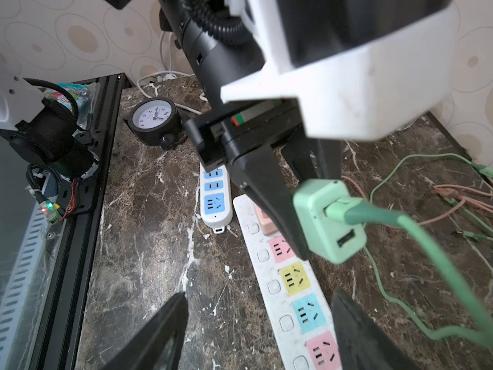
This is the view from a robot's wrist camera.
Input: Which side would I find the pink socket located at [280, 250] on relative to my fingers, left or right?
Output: right
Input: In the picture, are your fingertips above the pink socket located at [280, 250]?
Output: no
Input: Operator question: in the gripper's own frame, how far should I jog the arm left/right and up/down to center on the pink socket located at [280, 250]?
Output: right: 31 millimetres / down: 132 millimetres
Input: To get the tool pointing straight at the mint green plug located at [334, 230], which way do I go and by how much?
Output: right: 41 millimetres / up: 17 millimetres
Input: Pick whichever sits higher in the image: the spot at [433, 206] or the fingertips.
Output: the spot at [433, 206]
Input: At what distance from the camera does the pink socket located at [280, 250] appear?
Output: ~307 millimetres
